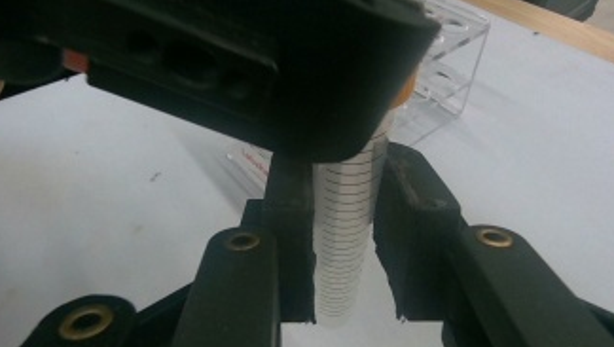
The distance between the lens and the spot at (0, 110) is 31.3 cm.
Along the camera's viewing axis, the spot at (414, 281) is 7.8 cm out.
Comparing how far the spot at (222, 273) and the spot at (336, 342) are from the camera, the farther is the spot at (336, 342).
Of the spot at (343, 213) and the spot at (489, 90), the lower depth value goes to the spot at (343, 213).
